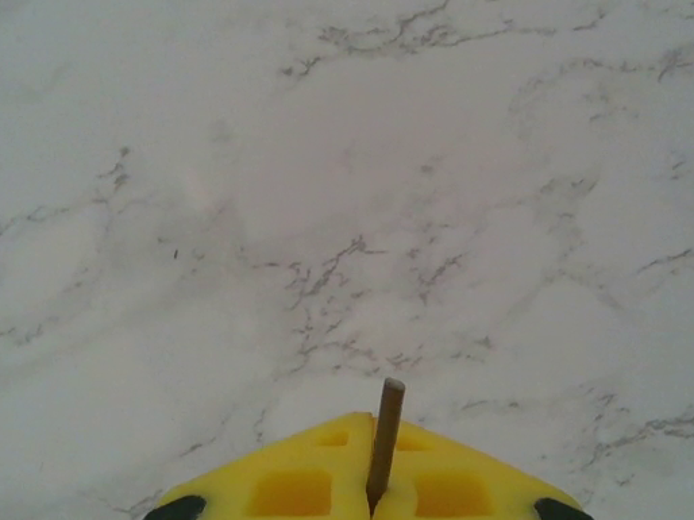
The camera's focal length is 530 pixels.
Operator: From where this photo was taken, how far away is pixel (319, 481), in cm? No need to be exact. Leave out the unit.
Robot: 7
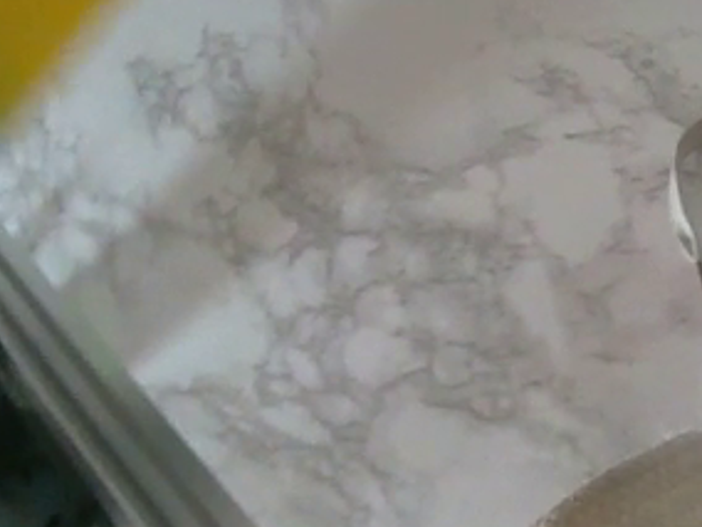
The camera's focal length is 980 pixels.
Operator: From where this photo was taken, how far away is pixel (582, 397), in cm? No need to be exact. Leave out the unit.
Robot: 33
